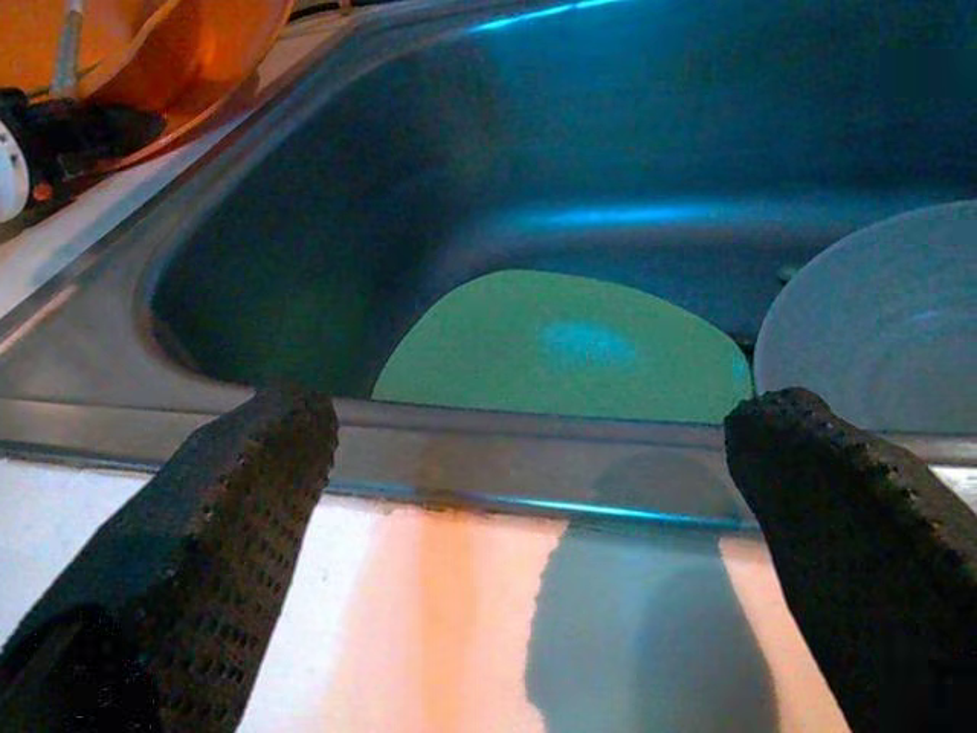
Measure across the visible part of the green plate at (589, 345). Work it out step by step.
True size ≈ 21.2 cm
Edges: (410, 332), (744, 358)
Apparent size = √((744 - 410)² + (358 - 332)²) = 335 px
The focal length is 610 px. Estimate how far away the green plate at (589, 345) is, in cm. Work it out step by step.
Distance from the camera = focal length × true size / apparent size = 610 × 21.2 / 335 = 38.6 cm
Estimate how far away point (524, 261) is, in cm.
45.4
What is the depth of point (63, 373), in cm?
20.9
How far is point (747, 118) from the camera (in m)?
0.392
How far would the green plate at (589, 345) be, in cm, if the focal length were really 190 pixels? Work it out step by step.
Distance from the camera = focal length × true size / apparent size = 190 × 21.2 / 335 = 12.0 cm
